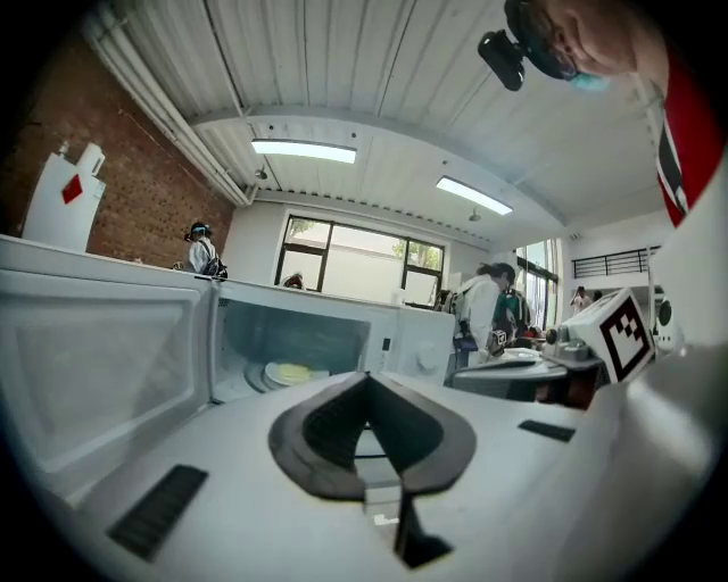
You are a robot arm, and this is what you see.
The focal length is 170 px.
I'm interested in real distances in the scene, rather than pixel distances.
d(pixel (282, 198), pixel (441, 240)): 3.32 meters.
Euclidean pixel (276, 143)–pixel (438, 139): 1.63 meters.
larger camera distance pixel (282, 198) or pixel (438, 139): Pixel (282, 198).
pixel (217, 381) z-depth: 0.22 meters.
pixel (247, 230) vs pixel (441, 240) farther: Pixel (441, 240).
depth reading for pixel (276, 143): 1.31 meters.
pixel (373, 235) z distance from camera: 3.46 meters.
